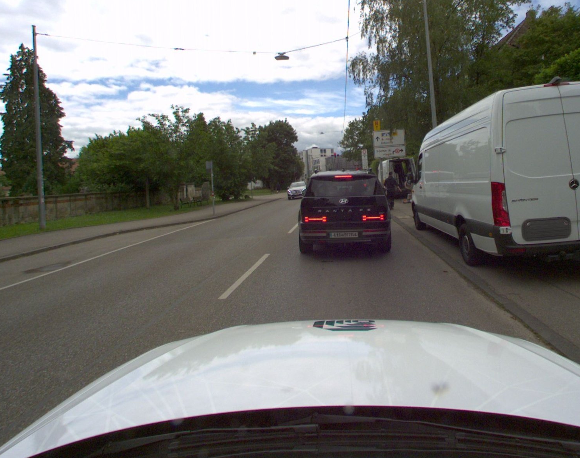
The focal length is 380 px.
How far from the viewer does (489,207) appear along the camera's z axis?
15.8 feet

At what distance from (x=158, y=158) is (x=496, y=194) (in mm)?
23865

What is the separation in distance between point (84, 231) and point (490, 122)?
15657mm

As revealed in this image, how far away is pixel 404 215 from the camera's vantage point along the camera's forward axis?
13.9 meters

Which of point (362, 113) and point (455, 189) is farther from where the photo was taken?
point (362, 113)

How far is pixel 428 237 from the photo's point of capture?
8874 millimetres

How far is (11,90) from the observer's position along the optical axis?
160 ft

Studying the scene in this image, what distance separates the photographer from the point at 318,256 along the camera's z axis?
721 cm

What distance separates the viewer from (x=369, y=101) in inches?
913

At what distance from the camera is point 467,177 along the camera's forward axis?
5.58 metres

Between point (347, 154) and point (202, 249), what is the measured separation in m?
56.5

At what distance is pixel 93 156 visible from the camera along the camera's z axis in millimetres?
31115

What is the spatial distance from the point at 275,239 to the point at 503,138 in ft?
21.1

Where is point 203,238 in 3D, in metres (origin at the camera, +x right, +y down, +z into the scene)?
(-2.43, 0.22, 11.57)

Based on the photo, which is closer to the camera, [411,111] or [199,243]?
[199,243]

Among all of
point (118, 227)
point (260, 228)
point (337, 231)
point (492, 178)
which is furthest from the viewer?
point (118, 227)

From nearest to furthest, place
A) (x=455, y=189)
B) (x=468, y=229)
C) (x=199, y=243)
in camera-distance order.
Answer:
1. (x=468, y=229)
2. (x=455, y=189)
3. (x=199, y=243)

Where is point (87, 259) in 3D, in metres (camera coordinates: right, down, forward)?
(-4.93, 0.67, 10.31)

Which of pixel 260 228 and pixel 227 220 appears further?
pixel 227 220

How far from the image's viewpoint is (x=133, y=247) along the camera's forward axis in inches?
455

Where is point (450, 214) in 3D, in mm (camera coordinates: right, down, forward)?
(3020, -265, 6789)

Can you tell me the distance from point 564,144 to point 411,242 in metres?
4.53

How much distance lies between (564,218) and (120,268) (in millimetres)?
7764
